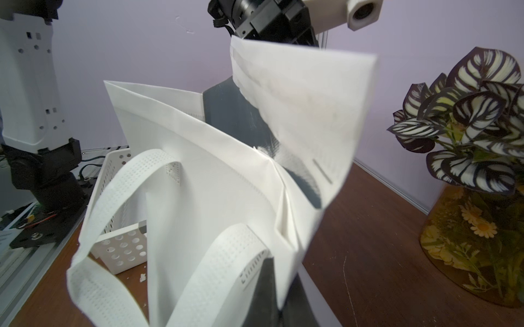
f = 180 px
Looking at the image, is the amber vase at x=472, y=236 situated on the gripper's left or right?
Looks like right.
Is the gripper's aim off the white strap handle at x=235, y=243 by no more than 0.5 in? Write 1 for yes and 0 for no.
0
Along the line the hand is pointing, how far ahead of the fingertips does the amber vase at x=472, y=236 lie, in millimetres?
128 mm along the approach axis.
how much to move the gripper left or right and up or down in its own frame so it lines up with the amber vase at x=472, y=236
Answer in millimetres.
Move 281 mm right and 111 mm down.
